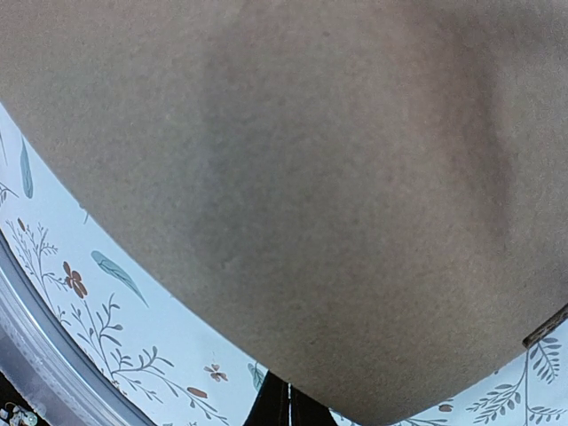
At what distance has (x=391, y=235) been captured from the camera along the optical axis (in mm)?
37

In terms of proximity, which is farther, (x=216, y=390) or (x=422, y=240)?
(x=216, y=390)

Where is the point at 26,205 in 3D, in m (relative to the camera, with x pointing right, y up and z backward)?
(-0.130, 0.003, -0.114)

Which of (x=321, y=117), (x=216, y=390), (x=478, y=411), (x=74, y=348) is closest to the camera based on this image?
(x=321, y=117)

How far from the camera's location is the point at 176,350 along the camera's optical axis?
113 millimetres

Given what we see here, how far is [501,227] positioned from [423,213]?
11mm

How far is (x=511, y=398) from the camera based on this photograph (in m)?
0.08

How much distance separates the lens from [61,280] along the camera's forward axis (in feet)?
0.41

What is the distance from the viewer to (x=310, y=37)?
3.1 cm

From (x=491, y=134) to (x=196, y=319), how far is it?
0.340 feet

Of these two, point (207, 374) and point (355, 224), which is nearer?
point (355, 224)

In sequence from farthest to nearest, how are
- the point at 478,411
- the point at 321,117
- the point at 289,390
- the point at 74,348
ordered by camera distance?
the point at 74,348
the point at 478,411
the point at 289,390
the point at 321,117

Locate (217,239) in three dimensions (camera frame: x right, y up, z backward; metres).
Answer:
(-0.010, -0.004, -0.045)

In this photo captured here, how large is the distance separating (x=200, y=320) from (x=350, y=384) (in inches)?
2.65

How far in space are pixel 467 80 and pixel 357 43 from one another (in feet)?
0.04

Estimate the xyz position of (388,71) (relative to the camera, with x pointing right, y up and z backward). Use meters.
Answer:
(0.012, 0.016, -0.030)

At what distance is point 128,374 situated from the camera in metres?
0.14

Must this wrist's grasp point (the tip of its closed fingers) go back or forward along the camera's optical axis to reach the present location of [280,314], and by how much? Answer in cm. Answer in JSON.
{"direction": "back", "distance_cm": 4.6}

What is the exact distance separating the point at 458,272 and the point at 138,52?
0.183 feet

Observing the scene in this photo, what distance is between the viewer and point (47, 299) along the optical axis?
0.14m

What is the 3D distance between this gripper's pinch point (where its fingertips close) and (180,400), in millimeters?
82

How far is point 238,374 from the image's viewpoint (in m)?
0.11

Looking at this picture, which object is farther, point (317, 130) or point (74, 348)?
point (74, 348)

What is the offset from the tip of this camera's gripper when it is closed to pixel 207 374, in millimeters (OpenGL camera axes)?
(-34, -16, -20)

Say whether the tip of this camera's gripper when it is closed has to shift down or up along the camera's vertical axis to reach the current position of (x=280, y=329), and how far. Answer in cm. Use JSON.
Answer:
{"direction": "up", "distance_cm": 3.3}

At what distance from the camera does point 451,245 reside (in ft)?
0.12

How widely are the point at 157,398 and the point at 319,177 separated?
16.7 cm
